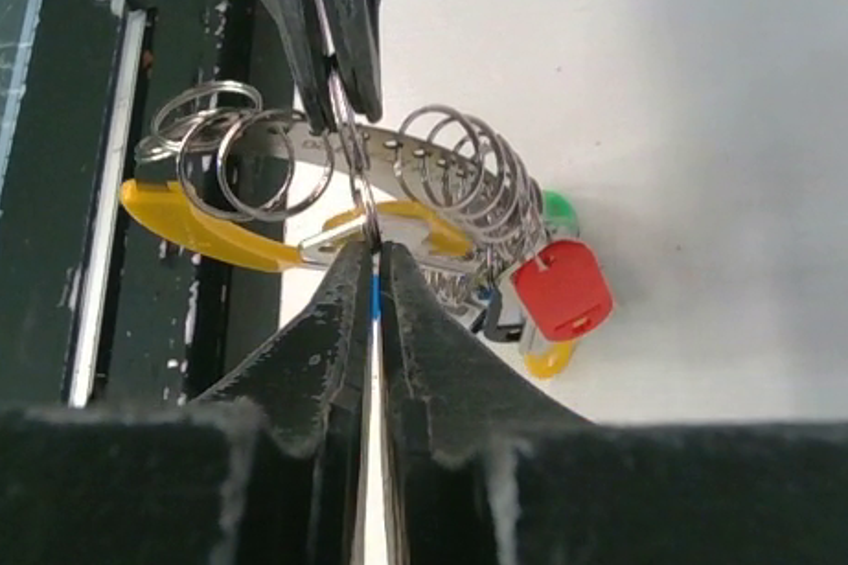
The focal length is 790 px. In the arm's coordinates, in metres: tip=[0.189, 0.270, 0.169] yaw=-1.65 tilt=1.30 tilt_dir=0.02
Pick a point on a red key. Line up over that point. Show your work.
Red key: pixel (558, 282)
Where the gripper would land: (530, 372)
Error right in the picture ≈ 0.021 m
Error up in the picture ≈ 0.019 m
Picture right, in the arm's axes = (cos(yaw), sin(yaw)) = (cos(-1.65), sin(-1.65)) = (-0.079, -0.997)
Picture up, in the arm's axes = (-sin(yaw), cos(yaw)) = (0.997, -0.079)
Move = error right × picture right + error up × picture up = 0.021 × (-0.079, -0.997) + 0.019 × (0.997, -0.079) = (0.017, -0.022) m
New position = tip + move = (0.189, 0.270) + (0.017, -0.022) = (0.206, 0.248) m
Length of the move = √(0.017² + (-0.022)²) = 0.028 m
Lined up before the move (within 0.02 m)? 0.028 ≥ 0.02, so no
